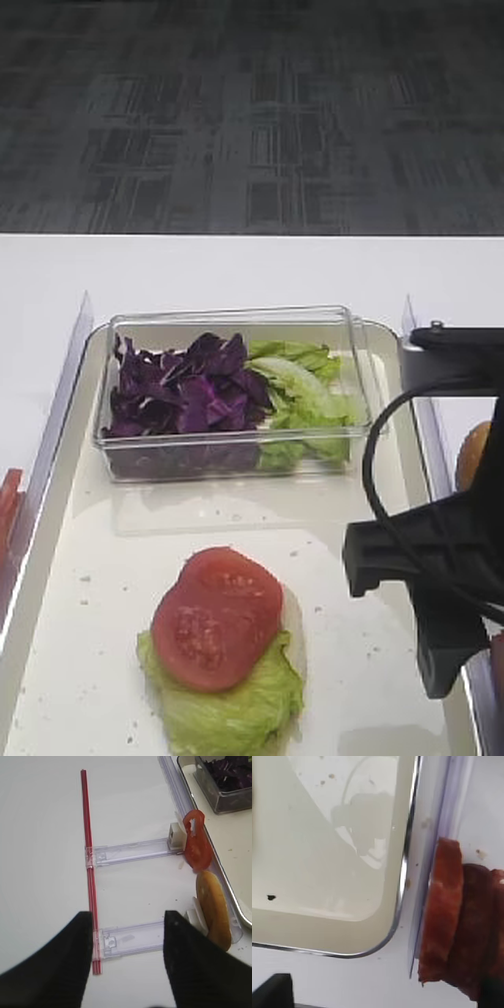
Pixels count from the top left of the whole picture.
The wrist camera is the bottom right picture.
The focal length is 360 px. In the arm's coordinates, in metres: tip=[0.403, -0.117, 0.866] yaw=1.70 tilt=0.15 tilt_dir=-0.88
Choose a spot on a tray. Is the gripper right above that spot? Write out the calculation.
Tray: pixel (333, 864)
Where the gripper would land: (404, 903)
Error right in the picture ≈ -0.043 m
Error up in the picture ≈ 0.012 m
Picture right, in the arm's axes = (cos(yaw), sin(yaw)) = (cos(1.70), sin(1.70)) = (-0.129, 0.992)
Picture up, in the arm's axes = (-sin(yaw), cos(yaw)) = (-0.992, -0.129)
Move = error right × picture right + error up × picture up = -0.043 × (-0.129, 0.992) + 0.012 × (-0.992, -0.129) = (-0.006, -0.044) m
New position = tip + move = (0.403, -0.117) + (-0.006, -0.044) = (0.397, -0.161) m
Length of the move = √((-0.006)² + (-0.044)²) = 0.044 m
Lined up (within 0.02 m)? 0.044 ≥ 0.02, so no
